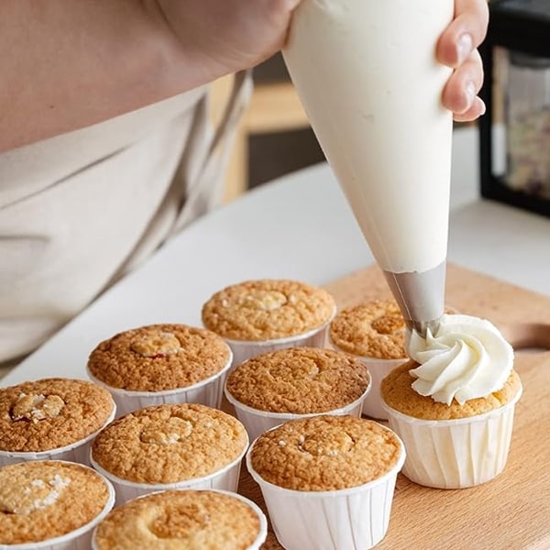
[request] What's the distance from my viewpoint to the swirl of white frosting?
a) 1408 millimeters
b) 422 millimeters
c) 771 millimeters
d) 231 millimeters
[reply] c
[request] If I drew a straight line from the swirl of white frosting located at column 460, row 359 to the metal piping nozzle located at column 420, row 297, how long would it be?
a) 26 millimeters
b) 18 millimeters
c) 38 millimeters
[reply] c
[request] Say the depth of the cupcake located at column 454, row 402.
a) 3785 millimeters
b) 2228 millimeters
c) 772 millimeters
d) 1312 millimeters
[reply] c
